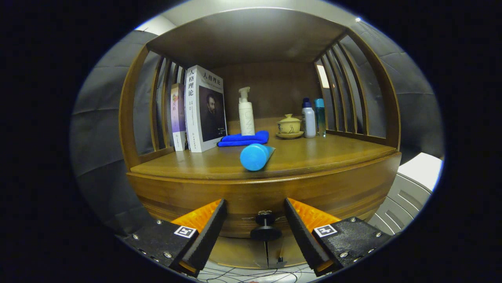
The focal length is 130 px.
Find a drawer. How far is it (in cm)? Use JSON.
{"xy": [270, 200], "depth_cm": 13.9}
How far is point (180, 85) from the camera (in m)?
0.305
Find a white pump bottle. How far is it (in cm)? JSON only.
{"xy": [246, 114], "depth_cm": 37.4}
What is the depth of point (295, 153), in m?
0.218
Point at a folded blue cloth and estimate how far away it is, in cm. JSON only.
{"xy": [245, 139], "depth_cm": 34.3}
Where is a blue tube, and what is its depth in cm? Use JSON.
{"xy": [256, 156], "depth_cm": 14.6}
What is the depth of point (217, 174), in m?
0.150
